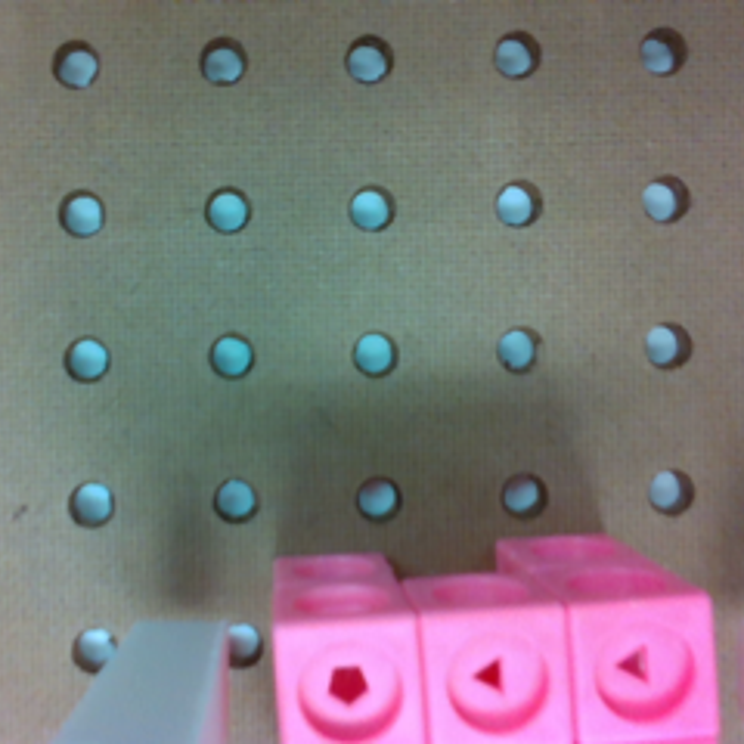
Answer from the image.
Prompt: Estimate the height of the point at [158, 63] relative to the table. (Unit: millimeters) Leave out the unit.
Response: 0

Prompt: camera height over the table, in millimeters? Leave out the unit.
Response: 166

